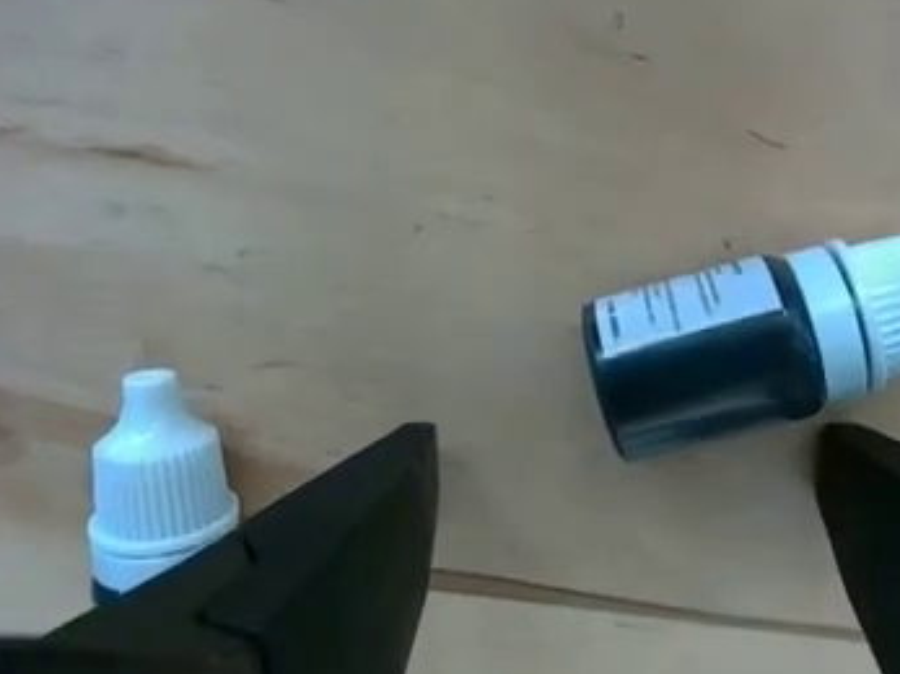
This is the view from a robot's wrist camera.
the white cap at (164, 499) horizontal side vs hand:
Left.
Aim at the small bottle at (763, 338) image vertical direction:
Up.
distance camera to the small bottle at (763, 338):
0.087 m.
